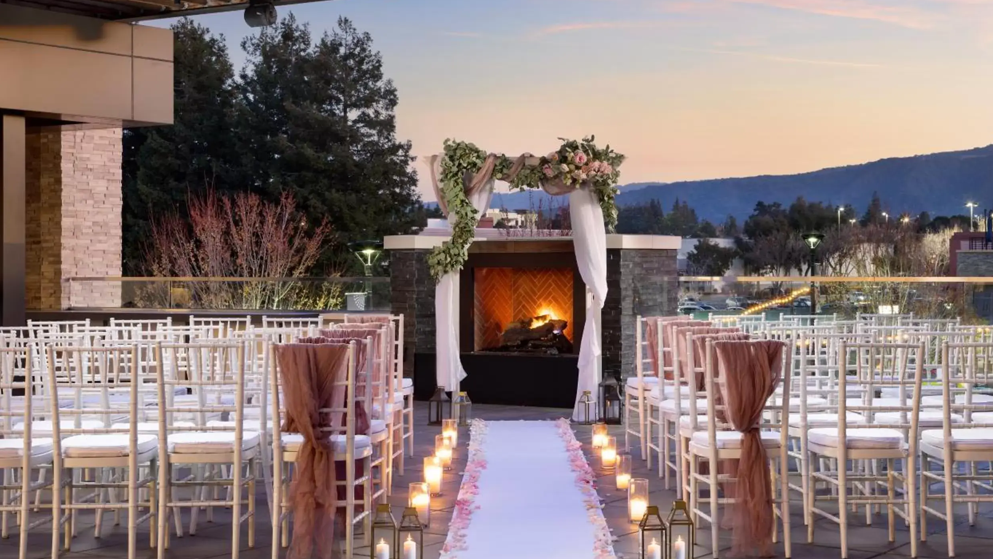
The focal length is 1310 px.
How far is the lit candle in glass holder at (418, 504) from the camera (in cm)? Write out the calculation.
Endpoints: (423, 482), (423, 526)
Actual span: about 20.6 cm
Span in the image = 526 - 482 = 44 px
Distance from the camera = focal length * actual span / span in the image = 1310 * 20.6 / 44 = 613.3 cm
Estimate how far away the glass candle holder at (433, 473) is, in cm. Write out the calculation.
Endpoints: (432, 455), (434, 496)
Actual span: about 22.7 cm
Span in the image = sqrt((434 - 432)^2 + (496 - 455)^2) = 41 px
Distance from the camera = focal length * actual span / span in the image = 1310 * 22.7 / 41 = 725.3 cm
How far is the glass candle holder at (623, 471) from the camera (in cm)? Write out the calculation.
Endpoints: (623, 453), (622, 490)
Actual span: about 19.8 cm
Span in the image = sqrt((623 - 622)^2 + (490 - 453)^2) = 37 px
Distance from the camera = focal length * actual span / span in the image = 1310 * 19.8 / 37 = 701.0 cm
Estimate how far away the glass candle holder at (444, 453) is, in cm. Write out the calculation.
Endpoints: (443, 435), (443, 467)
Actual span: about 20.2 cm
Span in the image = 467 - 435 = 32 px
Distance from the camera = focal length * actual span / span in the image = 1310 * 20.2 / 32 = 826.9 cm
